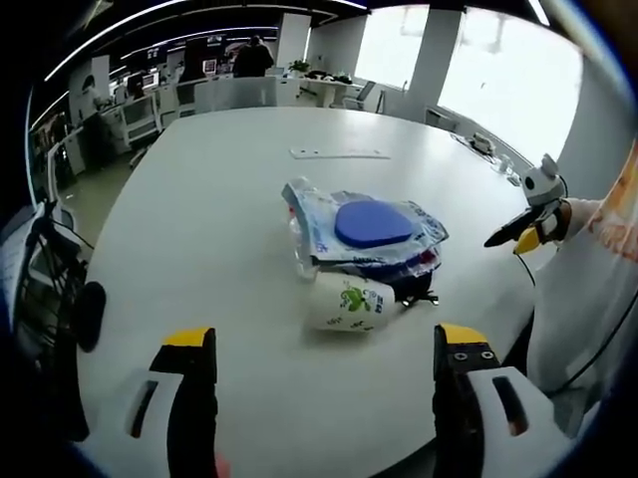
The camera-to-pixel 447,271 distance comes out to 12 in.
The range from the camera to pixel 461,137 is 51 in.
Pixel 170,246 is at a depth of 10 in.
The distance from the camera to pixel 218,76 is 84 in.
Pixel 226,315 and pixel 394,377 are 8 in apart.
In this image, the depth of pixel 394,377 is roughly 7 in.
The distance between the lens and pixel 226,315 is 8 in.
